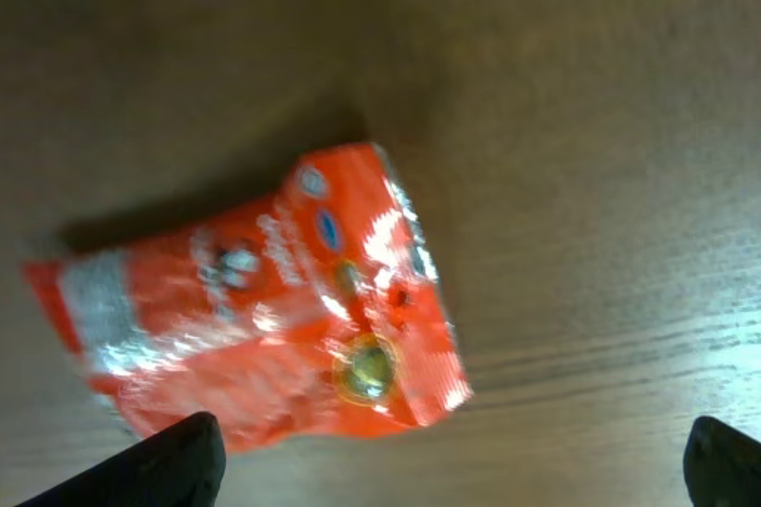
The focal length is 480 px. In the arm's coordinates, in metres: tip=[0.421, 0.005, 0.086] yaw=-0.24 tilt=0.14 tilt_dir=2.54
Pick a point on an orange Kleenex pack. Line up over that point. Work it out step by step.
Orange Kleenex pack: pixel (260, 317)
Where the gripper would land: (487, 263)
Error right in the picture ≈ -0.077 m
Error up in the picture ≈ -0.013 m
Picture right, in the arm's axes = (cos(yaw), sin(yaw)) = (cos(-0.24), sin(-0.24)) = (0.971, -0.238)
Picture up, in the arm's axes = (-sin(yaw), cos(yaw)) = (0.238, 0.971)
Move = error right × picture right + error up × picture up = -0.077 × (0.971, -0.238) + (-0.013) × (0.238, 0.971) = (-0.078, 0.006) m
Target = tip + move = (0.421, 0.005) + (-0.078, 0.006) = (0.343, 0.011) m
Distance to move = √((-0.078)² + 0.006²) = 0.078 m
Already lined up (within 0.02 m)? 0.078 ≥ 0.02, so no
